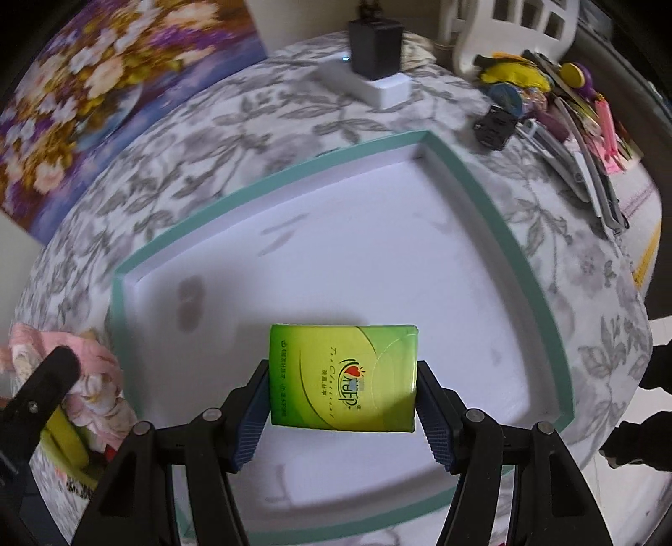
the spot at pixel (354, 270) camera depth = 167 mm.
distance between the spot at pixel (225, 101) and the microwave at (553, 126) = Not visible.
